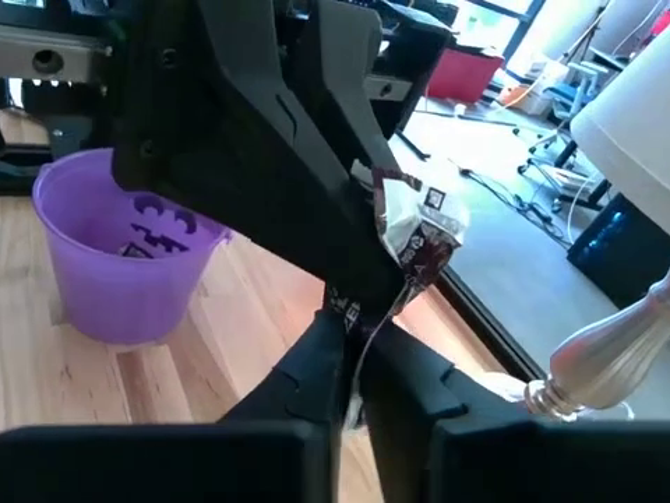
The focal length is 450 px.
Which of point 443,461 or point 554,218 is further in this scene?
point 554,218

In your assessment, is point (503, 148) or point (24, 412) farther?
point (503, 148)

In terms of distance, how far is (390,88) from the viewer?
180mm

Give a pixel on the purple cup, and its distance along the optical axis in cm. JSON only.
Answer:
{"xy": [130, 266], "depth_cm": 31.2}

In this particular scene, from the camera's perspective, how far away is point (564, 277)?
8.995ft

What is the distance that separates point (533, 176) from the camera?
3676 millimetres

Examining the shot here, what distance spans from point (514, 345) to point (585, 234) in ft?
8.816

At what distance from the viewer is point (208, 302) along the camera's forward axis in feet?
1.496

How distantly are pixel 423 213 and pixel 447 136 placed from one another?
155.47 inches

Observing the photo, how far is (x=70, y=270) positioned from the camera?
322 millimetres

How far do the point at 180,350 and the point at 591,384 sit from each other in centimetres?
34.1

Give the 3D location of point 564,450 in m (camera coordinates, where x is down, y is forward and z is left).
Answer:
(0.015, 0.036, -0.018)

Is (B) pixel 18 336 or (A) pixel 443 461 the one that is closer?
(A) pixel 443 461

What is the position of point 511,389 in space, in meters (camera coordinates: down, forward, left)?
(0.138, 0.462, -0.176)

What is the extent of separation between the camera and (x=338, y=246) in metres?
0.100

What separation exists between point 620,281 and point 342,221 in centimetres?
315.3

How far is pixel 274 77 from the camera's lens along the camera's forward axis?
10.8 centimetres

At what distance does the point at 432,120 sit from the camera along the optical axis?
397.5cm
